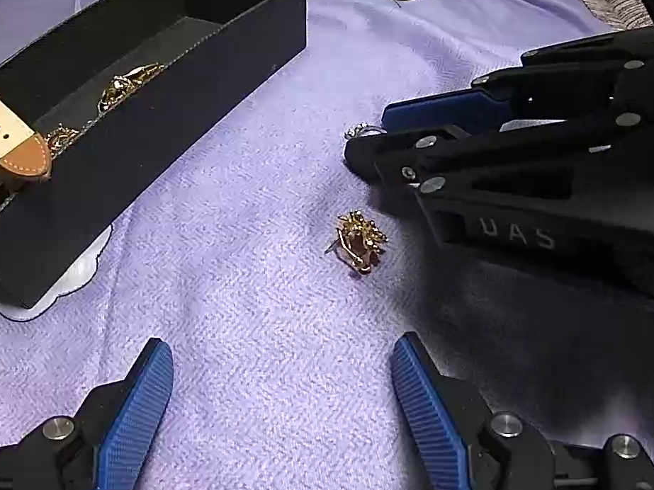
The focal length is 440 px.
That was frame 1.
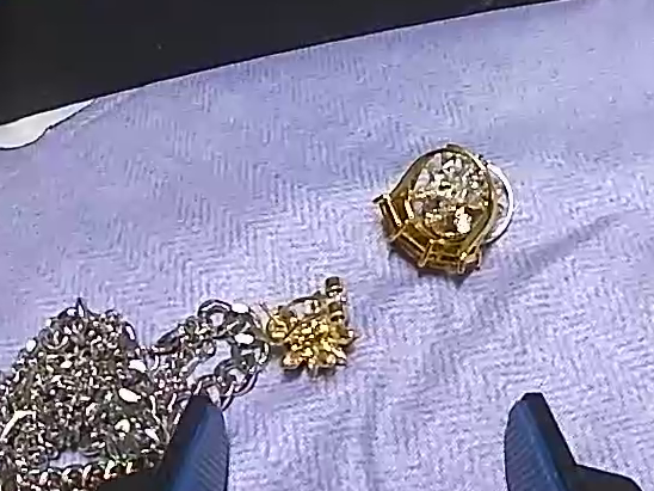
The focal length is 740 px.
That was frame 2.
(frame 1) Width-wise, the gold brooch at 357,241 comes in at 1.9cm.
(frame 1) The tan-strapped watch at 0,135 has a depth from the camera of 11.3cm.
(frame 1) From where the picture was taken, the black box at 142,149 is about 15.7cm away.
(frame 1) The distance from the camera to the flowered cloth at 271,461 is 10.4cm.
